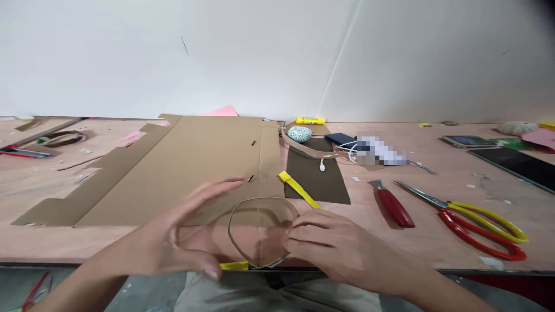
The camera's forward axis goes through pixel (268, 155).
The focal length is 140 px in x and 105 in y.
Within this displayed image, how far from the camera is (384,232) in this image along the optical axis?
0.252 meters

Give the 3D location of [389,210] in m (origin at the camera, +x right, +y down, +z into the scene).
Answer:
(0.241, 0.146, 0.273)

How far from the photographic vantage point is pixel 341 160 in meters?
0.404

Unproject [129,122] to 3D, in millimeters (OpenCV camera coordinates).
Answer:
(-579, -182, 571)

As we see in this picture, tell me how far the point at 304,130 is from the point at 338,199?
27.6 centimetres

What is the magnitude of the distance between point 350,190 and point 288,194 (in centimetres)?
15.1

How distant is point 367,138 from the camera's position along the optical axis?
470 millimetres

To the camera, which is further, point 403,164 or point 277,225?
point 403,164

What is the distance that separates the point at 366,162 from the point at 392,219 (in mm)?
247

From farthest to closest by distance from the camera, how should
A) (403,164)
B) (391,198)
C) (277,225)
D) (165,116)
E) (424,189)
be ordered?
(165,116) > (403,164) > (424,189) > (391,198) > (277,225)

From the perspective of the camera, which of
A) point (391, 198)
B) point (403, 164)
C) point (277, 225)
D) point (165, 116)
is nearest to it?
point (277, 225)

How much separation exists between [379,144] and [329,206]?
332mm

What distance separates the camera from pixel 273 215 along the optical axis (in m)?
0.264

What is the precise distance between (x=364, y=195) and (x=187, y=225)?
0.375 meters

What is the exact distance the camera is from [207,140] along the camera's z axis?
43.5 centimetres

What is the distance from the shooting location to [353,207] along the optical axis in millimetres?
287

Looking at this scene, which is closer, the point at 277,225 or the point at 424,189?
the point at 277,225

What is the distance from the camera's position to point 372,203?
297 mm

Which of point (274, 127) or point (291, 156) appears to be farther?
point (274, 127)

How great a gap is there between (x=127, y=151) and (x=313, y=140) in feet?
1.894

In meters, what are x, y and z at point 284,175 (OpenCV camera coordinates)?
(0.036, 0.061, 0.322)

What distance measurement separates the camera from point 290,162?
38.9cm

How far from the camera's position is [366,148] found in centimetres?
46.7
